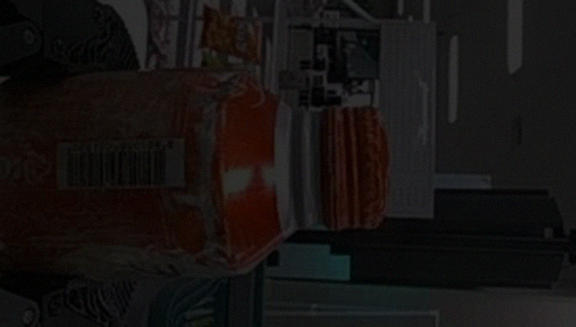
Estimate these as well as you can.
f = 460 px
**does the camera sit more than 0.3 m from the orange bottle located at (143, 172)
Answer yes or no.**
No.

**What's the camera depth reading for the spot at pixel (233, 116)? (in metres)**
It's 0.128 m away.

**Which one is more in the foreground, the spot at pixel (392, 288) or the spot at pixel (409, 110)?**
It's the spot at pixel (409, 110).

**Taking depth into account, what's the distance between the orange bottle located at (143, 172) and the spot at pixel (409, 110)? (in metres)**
Approximately 1.523 m.

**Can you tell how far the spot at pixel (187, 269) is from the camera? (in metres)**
Roughly 0.134 m.

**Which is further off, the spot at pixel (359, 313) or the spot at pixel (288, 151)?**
That's the spot at pixel (359, 313).

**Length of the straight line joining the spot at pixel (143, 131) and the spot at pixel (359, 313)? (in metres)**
Somewhere around 2.037 m.

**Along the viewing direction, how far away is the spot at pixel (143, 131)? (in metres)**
Around 0.129 m.

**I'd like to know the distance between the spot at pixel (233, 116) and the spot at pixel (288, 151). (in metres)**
Close to 0.021 m.

